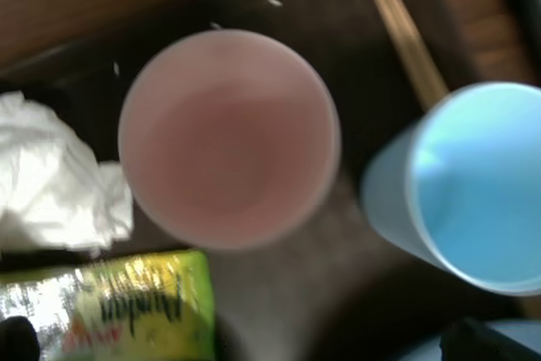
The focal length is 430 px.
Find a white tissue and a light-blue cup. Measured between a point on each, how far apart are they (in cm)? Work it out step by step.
White tissue: pixel (42, 200), depth ~ 20.3 cm
Light-blue cup: pixel (488, 184), depth ~ 20.1 cm
Gap across the image ~ 21.1 cm
Depth gap = 20.3 - 20.1 = 0.2 cm
Straight-line distance = sqrt(gap across the image**2 + depth gap**2) = sqrt(21.1**2 + 0.2**2) = 21.1 cm
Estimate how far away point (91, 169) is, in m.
0.203
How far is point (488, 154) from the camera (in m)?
0.196
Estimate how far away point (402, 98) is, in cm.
23.9
